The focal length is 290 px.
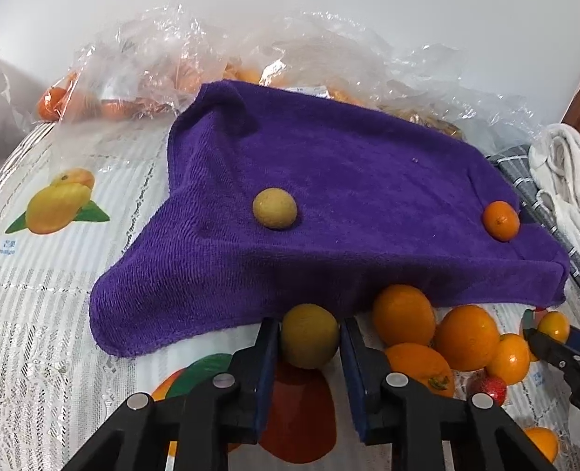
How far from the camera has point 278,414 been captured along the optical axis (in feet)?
0.339

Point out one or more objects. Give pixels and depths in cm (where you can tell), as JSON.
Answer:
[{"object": "small red fruit", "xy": [489, 388]}, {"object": "dull yellow-green fruit", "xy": [309, 335], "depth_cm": 10.9}]

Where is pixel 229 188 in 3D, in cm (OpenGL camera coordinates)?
(-3.5, 2.7, -16.2)

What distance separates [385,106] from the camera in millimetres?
312

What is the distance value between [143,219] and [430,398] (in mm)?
170

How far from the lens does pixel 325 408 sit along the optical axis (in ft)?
0.357

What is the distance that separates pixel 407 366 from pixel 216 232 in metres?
0.100

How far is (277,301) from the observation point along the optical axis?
0.127 meters

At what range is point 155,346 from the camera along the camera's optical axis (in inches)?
4.34

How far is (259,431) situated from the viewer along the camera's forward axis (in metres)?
0.065

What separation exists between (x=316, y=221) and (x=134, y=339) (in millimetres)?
126

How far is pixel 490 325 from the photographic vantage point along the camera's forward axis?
0.123 metres

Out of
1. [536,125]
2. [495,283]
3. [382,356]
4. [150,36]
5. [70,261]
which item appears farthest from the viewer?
[536,125]

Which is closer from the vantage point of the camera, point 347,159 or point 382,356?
point 382,356

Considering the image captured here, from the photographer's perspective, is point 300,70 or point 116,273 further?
point 300,70

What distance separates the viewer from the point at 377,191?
0.738 feet

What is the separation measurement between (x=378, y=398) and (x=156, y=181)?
0.609ft

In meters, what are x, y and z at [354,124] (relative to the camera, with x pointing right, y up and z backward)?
(0.066, 0.119, -0.283)
